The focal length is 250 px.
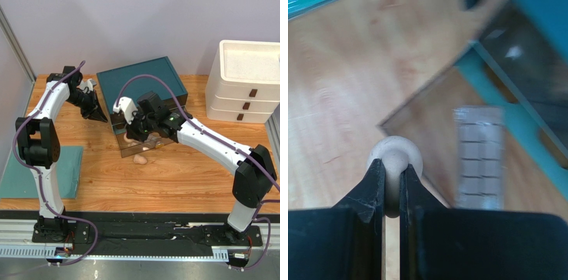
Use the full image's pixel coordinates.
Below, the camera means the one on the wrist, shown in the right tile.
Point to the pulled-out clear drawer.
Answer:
(425, 134)

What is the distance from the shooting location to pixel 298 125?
0.969ft

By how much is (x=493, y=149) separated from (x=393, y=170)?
0.201 metres

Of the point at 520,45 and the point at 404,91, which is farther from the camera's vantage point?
the point at 404,91

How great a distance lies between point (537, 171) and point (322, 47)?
0.314 metres

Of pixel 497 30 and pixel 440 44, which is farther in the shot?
pixel 440 44

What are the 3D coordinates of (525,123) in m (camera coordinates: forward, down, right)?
(0.329, -0.021, 0.120)

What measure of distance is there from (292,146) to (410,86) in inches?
6.57

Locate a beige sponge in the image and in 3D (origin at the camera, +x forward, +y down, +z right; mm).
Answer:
[395, 152], at (144, 8, -19)

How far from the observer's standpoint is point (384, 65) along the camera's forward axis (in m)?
0.309

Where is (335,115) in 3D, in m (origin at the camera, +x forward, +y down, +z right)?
(0.302, -0.030, -0.115)

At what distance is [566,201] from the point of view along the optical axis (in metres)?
0.345

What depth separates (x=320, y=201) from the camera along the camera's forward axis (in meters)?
0.301

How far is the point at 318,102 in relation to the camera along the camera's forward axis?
29.8 centimetres

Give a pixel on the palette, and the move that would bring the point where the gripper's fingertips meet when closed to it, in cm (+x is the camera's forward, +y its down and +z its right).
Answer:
(478, 157), offset (16.0, 0.4, 7.8)

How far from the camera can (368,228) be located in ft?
0.216

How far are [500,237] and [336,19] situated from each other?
33.6 centimetres

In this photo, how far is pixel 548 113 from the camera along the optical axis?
0.231m

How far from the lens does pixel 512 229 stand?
1.36 inches
